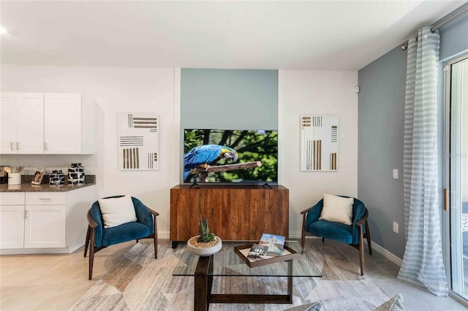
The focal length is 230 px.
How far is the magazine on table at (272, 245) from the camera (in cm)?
210.0
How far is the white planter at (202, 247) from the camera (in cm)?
193.7
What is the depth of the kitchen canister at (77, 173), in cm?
331.4
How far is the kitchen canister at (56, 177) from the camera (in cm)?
320.3
